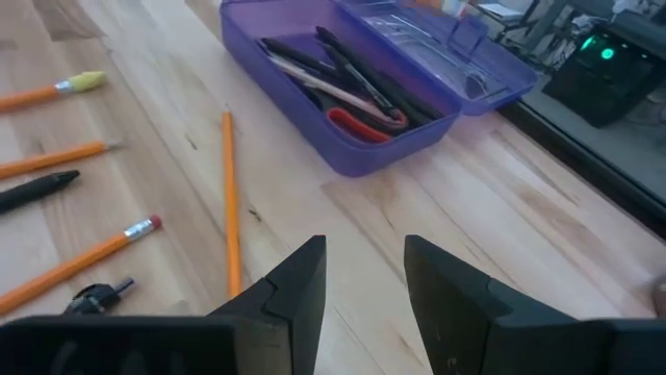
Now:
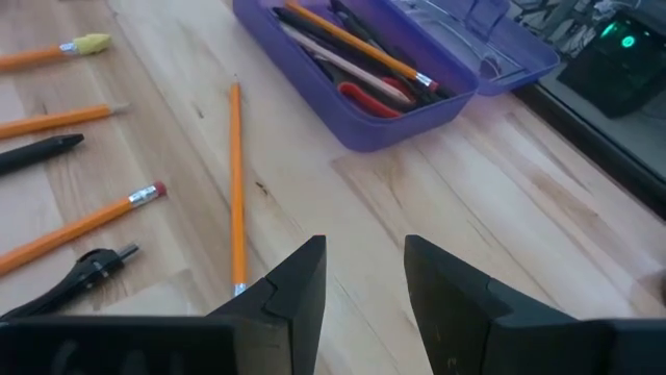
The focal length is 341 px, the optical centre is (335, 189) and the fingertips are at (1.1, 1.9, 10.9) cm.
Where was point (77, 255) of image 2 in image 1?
[73, 292]
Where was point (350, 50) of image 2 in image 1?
[337, 76]
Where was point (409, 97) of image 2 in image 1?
[398, 120]
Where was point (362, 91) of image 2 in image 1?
[351, 116]
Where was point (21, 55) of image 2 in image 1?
[18, 96]
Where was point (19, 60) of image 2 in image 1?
[16, 101]
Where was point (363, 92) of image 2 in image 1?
[352, 117]
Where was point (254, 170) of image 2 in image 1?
[247, 197]
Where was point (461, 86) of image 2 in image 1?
[447, 108]
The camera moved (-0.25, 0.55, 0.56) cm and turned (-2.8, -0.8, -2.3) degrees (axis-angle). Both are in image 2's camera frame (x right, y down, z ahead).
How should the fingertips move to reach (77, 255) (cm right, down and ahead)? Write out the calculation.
Same point in image 1: (73, 292)
Lens distortion: small
Without the rotation = (73, 292) rotated by (2.8, 0.8, 2.3) degrees = (80, 263)
Shift in y = 263 - 255 = 8 px, too small to triangulate
Estimated depth ~ 16.6 cm
Right of the camera ~ -12.7 cm
Down from the camera ~ 3.3 cm
Offset = (right, down, depth) - fingertips = (-12.7, 3.3, 16.6) - (1.1, 1.9, 10.9) = (-13.8, 1.4, 5.7) cm
Between the fingers? no
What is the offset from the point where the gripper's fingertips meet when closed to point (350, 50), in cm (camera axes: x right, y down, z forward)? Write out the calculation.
Same point in image 1: (337, 76)
Lens distortion: small
Without the rotation = (337, 76) rotated by (2.8, 0.8, 2.3) degrees = (347, 57)
Shift in y = 57 - 50 = 7 px, too small to triangulate
Estimated depth ~ 31.2 cm
Right of the camera = (x - centre x) * depth / focal length = (350 - 335) * 31.2 / 341 = 1.4 cm
Down from the camera = (y - centre y) * depth / focal length = (50 - 189) * 31.2 / 341 = -12.7 cm
Offset = (right, down, depth) - fingertips = (1.4, -12.7, 31.2) - (1.1, 1.9, 10.9) = (0.3, -14.6, 20.3) cm
Between the fingers? no
